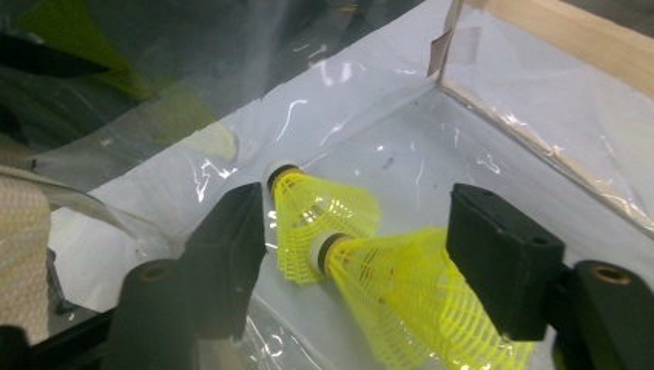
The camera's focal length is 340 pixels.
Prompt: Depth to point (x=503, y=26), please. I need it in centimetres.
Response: Looks like 30.8 centimetres.

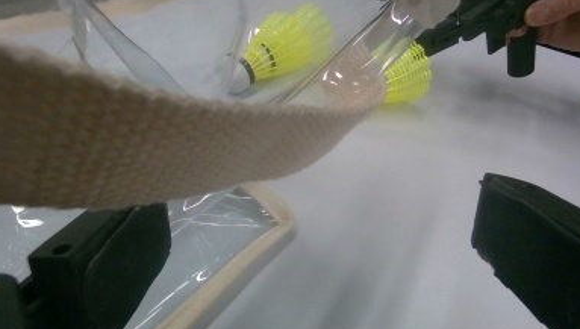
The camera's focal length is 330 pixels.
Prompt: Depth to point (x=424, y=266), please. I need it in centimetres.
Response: Looks like 18.2 centimetres.

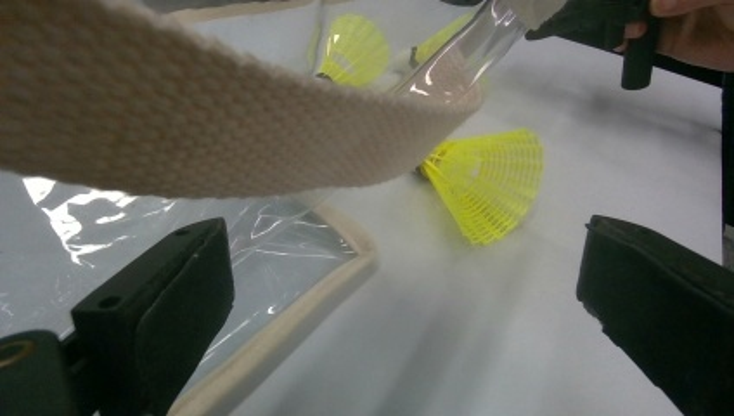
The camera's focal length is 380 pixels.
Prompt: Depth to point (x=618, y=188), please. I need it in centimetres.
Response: Looks like 27.5 centimetres.

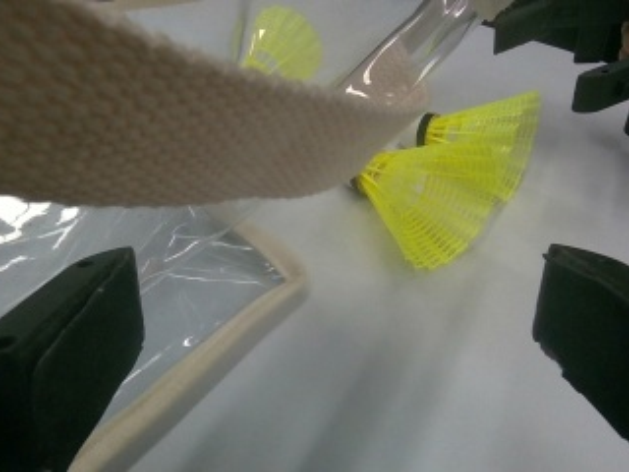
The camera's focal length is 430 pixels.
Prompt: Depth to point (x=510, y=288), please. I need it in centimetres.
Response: Looks like 21.5 centimetres.

